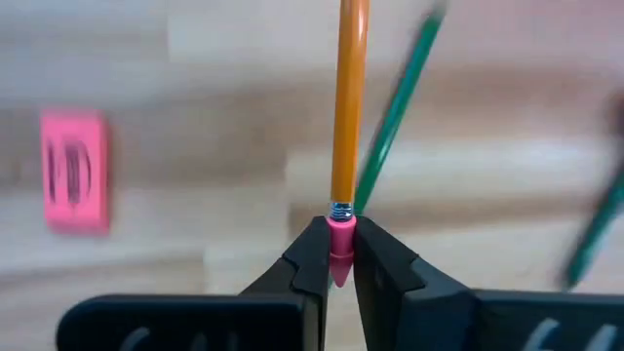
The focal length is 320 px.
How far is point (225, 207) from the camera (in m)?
0.148
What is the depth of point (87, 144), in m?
0.130
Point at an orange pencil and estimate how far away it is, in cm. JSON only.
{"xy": [343, 149], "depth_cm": 9.2}
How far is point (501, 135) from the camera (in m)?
0.169
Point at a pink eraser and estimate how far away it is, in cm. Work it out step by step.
Position in the image: (74, 154)
Opposite edges: (73, 109), (75, 230)
Apparent size = √((75 - 73)² + (230 - 109)²) = 121 px
Real size ≈ 5.2 cm
Depth = focal length × real size / apparent size = 320 × 5.2 / 121 = 13.8 cm
